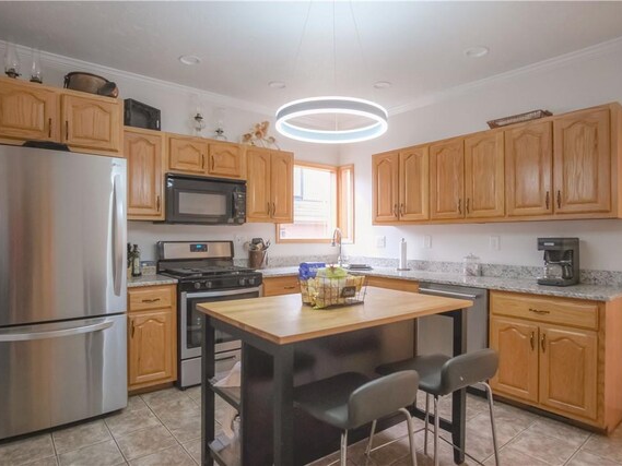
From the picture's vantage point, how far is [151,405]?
9.15 feet

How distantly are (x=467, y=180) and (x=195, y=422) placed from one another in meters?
2.87

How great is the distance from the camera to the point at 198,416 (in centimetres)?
264

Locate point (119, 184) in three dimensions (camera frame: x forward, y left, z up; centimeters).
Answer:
(261, 133, 33)

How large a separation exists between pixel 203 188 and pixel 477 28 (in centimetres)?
249

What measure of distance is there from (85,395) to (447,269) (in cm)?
324

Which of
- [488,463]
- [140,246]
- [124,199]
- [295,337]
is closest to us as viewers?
[295,337]

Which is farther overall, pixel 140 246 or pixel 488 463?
pixel 140 246

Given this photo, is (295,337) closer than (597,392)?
Yes

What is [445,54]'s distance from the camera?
304 centimetres

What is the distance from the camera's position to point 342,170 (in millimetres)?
4984

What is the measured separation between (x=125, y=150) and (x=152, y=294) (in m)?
1.21

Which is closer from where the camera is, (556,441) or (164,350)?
(556,441)

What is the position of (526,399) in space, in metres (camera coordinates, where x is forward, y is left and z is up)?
(2.72, -1.51, -1.17)

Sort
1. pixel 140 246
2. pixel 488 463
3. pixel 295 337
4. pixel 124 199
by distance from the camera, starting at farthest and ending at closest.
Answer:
1. pixel 140 246
2. pixel 124 199
3. pixel 488 463
4. pixel 295 337

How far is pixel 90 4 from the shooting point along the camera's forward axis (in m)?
2.35

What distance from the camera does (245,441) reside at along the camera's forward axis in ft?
5.66

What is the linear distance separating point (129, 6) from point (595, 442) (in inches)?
155

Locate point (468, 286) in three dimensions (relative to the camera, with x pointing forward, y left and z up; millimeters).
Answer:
(2985, -1215, -414)

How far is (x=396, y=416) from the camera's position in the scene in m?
2.32

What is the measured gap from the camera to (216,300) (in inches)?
127

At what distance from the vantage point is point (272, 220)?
4.03m

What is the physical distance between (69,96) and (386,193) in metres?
2.91
